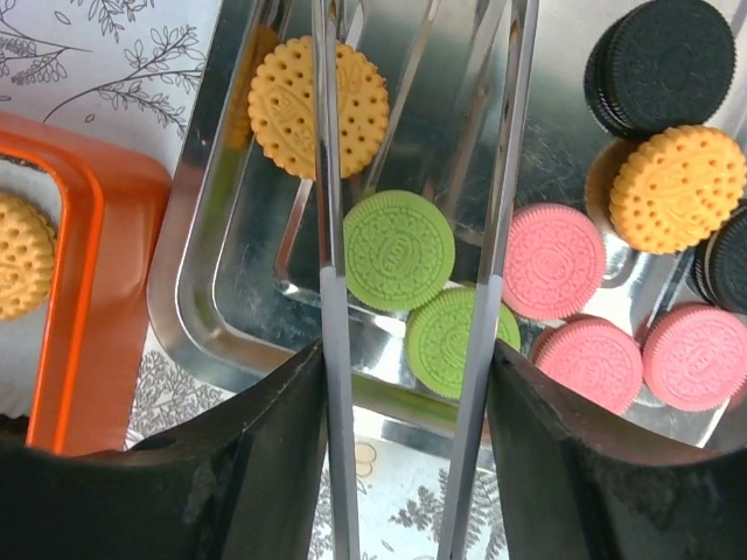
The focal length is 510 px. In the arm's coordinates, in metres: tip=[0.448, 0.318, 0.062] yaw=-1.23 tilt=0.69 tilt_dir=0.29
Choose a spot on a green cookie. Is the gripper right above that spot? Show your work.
Green cookie: at (399, 249)
Where the gripper would land: (404, 312)
Offset right in the image ≈ -0.002 m
Offset up in the image ≈ 0.025 m
Image right, in the arm's axes = (cos(yaw), sin(yaw)) = (cos(-1.23), sin(-1.23)) = (0.334, -0.942)
Image up, in the arm's axes = (-sin(yaw), cos(yaw)) = (0.942, 0.334)
Move = offset right · image right + offset up · image up = -0.002 · (0.334, -0.942) + 0.025 · (0.942, 0.334) = (0.023, 0.010) m
Goal = tip + move = (0.448, 0.318) + (0.023, 0.010) = (0.471, 0.328) m
Length of the move = √(0.023² + 0.010²) = 0.025 m
Lined up (within 0.02 m)? 0.025 ≥ 0.02, so no
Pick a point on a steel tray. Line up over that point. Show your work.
Steel tray: at (203, 306)
Where the gripper would land: (404, 312)
Offset right in the image ≈ -0.078 m
Offset up in the image ≈ 0.001 m
Image right, in the arm's axes = (cos(yaw), sin(yaw)) = (cos(-1.23), sin(-1.23)) = (0.334, -0.942)
Image up, in the arm's axes = (-sin(yaw), cos(yaw)) = (0.942, 0.334)
Move = offset right · image right + offset up · image up = -0.078 · (0.334, -0.942) + 0.001 · (0.942, 0.334) = (-0.025, 0.074) m
Goal = tip + move = (0.448, 0.318) + (-0.025, 0.074) = (0.423, 0.392) m
Length of the move = √((-0.025)² + 0.074²) = 0.078 m
Lined up to begin with (within 0.02 m)? 0.078 ≥ 0.02, so no
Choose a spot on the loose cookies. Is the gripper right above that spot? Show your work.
Loose cookies: at (675, 187)
Where the gripper would land: (404, 312)
Offset right in the image ≈ 0.095 m
Offset up in the image ≈ 0.047 m
Image right, in the arm's axes = (cos(yaw), sin(yaw)) = (cos(-1.23), sin(-1.23)) = (0.334, -0.942)
Image up, in the arm's axes = (-sin(yaw), cos(yaw)) = (0.942, 0.334)
Move = offset right · image right + offset up · image up = 0.095 · (0.334, -0.942) + 0.047 · (0.942, 0.334) = (0.076, -0.074) m
Goal = tip + move = (0.448, 0.318) + (0.076, -0.074) = (0.524, 0.244) m
Length of the move = √(0.076² + (-0.074)²) = 0.106 m
Lined up (within 0.02 m)? 0.106 ≥ 0.02, so no
